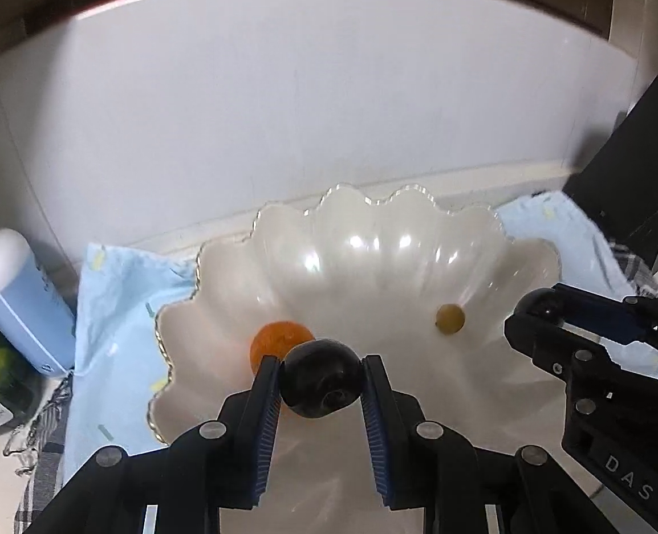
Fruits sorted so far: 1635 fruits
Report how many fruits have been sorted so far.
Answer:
1635 fruits
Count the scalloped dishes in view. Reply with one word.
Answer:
One
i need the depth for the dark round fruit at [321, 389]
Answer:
Looks like 10.5 cm.
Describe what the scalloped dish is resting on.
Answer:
A light blue cloth
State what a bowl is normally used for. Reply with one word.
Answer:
Holding
